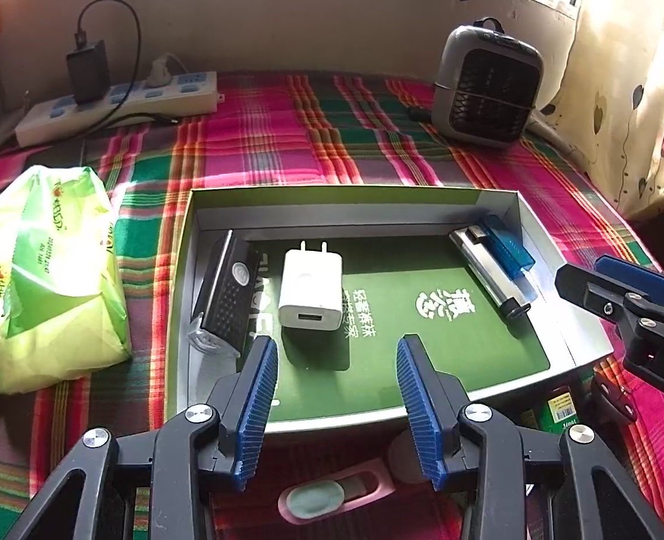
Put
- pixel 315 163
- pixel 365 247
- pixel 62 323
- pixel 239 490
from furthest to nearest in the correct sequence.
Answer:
pixel 315 163 > pixel 365 247 > pixel 62 323 > pixel 239 490

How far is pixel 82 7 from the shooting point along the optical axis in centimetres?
29.1

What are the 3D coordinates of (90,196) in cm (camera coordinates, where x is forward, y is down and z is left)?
(19.0, -4.6, 15.7)

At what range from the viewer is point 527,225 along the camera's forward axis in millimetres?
241

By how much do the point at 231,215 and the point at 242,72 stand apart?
1.066ft

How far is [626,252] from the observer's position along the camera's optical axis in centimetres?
28.7

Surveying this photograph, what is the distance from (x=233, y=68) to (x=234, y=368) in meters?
0.43

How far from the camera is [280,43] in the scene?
16.37 inches

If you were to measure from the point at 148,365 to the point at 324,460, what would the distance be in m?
0.10

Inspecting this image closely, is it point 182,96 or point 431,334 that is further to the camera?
point 182,96

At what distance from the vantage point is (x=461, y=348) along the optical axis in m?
0.20

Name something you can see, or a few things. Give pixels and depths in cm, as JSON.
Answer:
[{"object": "shallow grey box", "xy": [545, 236], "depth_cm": 22.4}, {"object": "silver-black lighter", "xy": [491, 274], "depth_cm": 22.3}, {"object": "blue USB stick", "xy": [507, 245], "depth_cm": 23.3}, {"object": "white plug charger", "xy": [311, 289], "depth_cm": 18.5}, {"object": "green tissue pack", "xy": [52, 270], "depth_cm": 13.8}, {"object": "power strip", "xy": [182, 93], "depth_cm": 32.3}]

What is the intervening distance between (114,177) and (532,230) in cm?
34.4

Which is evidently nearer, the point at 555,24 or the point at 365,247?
the point at 365,247

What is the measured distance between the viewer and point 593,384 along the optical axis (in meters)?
0.17

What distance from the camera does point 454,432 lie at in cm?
7.4

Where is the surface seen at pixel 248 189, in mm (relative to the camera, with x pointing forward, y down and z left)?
(211, -49, 52)

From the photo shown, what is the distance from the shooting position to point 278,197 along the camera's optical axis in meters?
0.22
